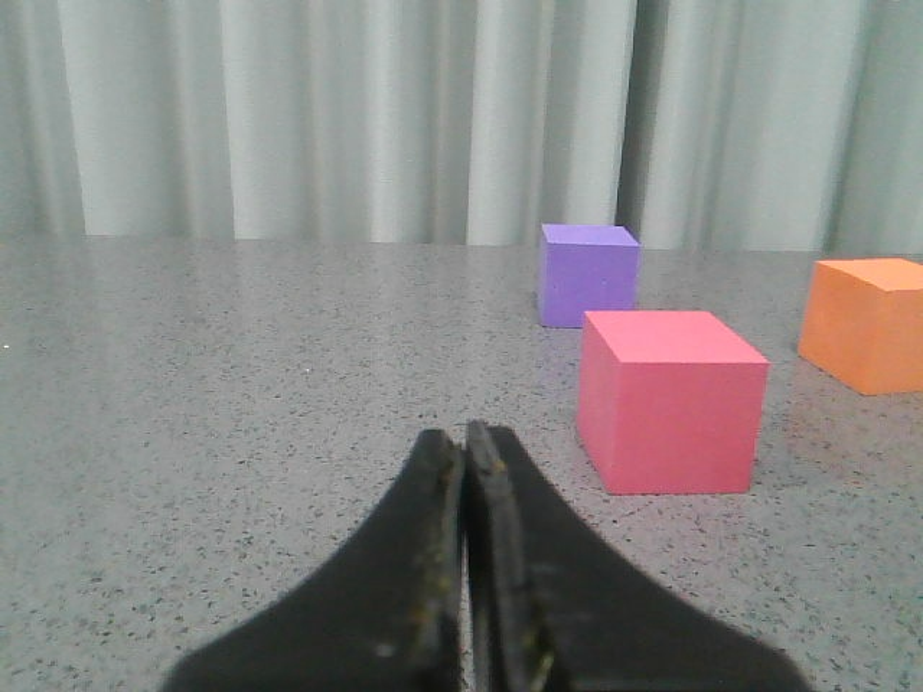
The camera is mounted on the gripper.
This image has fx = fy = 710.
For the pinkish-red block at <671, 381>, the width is 81 mm.
